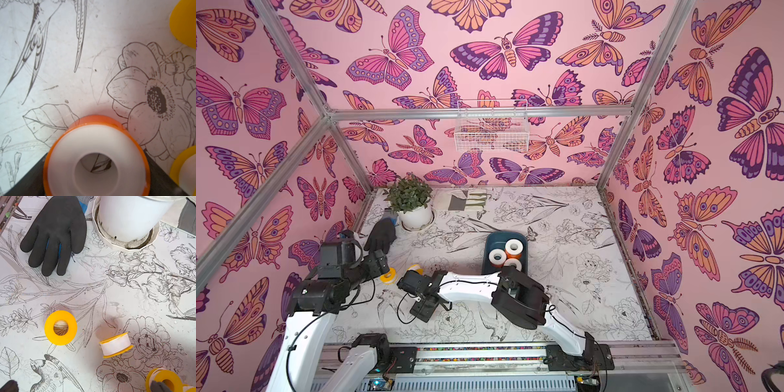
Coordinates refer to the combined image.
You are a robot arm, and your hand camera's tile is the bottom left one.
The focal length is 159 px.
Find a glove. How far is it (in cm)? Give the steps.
Pixel: (56, 232)
Opposite edges: (40, 211), (84, 241)
Apparent size = √((84 - 40)² + (241 - 211)²) = 53 px
True size ≈ 11.2 cm
Depth = focal length × true size / apparent size = 159 × 11.2 / 53 = 33.6 cm
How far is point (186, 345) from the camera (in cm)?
33.6
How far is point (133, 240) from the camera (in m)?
0.375
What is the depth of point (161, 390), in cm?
8.5
